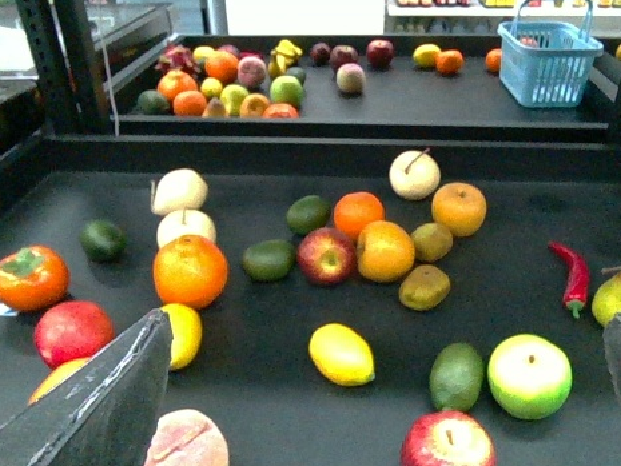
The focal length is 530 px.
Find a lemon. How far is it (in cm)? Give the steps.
Location: (342, 355)
Endpoints: (326, 324), (356, 385)
Apparent size = sqrt((356 - 326)^2 + (385 - 324)^2) = 68 px
Real size ≈ 8.0 cm
Depth = focal length * real size / apparent size = 530 * 8.0 / 68 = 62.4 cm
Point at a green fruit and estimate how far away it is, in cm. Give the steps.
Location: (457, 371)
Endpoints: (430, 374), (484, 377)
Apparent size = sqrt((484 - 430)^2 + (377 - 374)^2) = 54 px
Real size ≈ 5.7 cm
Depth = focal length * real size / apparent size = 530 * 5.7 / 54 = 55.9 cm
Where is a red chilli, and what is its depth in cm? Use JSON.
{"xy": [576, 291], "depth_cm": 71.4}
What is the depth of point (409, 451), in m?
0.480
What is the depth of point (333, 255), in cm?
73.9
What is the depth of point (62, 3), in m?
0.931
